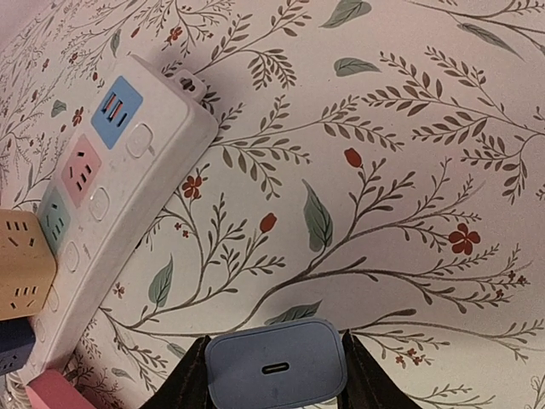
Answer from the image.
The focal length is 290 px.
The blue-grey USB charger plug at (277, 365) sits 0.018 meters from the gripper's fingertips.
